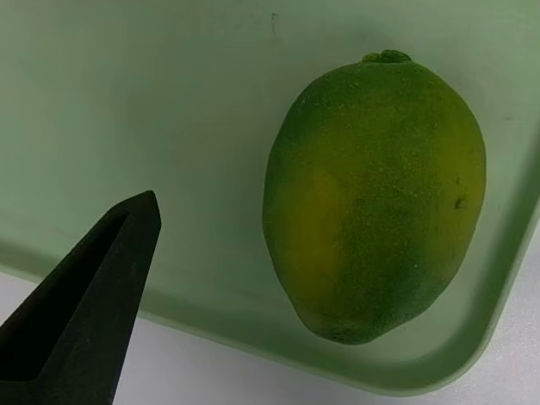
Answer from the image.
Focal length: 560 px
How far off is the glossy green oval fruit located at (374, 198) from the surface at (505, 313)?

0.100 metres.

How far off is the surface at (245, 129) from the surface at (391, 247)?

0.084 metres.

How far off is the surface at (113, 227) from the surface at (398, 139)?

0.071 metres.

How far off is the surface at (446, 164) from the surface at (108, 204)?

0.127 metres.

